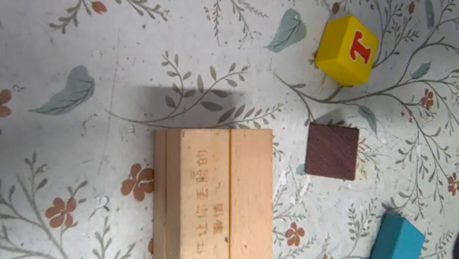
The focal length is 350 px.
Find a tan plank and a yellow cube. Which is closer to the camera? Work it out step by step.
Tan plank: pixel (249, 142), depth ≈ 16.3 cm
Yellow cube: pixel (347, 52), depth ≈ 20.8 cm
Comparison: 16.3 < 20.8
Answer: tan plank
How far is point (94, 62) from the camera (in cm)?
15.8
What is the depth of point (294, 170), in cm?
21.4
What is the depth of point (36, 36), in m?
0.147
